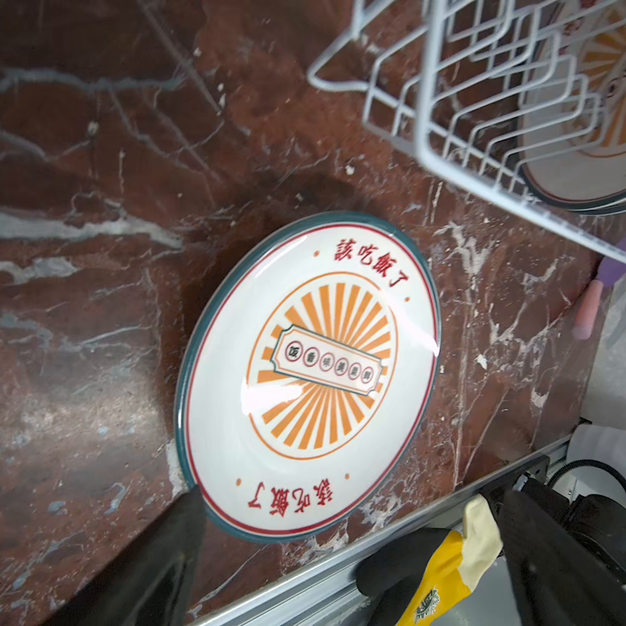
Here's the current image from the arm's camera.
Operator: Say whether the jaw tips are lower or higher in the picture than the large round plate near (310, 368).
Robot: Lower.
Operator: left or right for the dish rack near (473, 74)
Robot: Right.
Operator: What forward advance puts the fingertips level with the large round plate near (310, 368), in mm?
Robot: About 133 mm.
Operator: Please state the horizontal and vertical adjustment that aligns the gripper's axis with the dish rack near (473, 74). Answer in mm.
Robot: Right by 103 mm, then up by 121 mm.
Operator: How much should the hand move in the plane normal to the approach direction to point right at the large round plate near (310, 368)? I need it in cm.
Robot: Left by 2.6 cm, then down by 4.9 cm.
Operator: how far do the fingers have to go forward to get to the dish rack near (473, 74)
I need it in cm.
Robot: About 27.4 cm.
